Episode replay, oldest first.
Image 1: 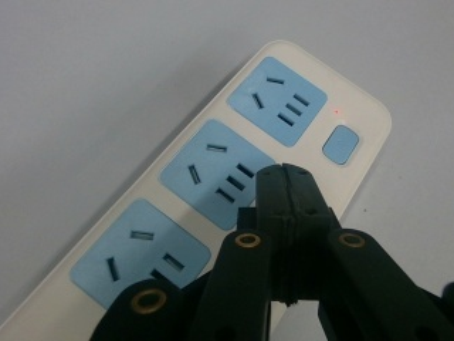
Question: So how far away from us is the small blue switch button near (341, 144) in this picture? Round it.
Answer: 13 cm.

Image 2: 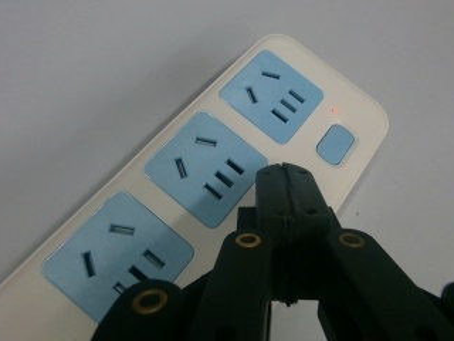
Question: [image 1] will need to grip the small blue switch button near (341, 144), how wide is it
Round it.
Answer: 1 cm.

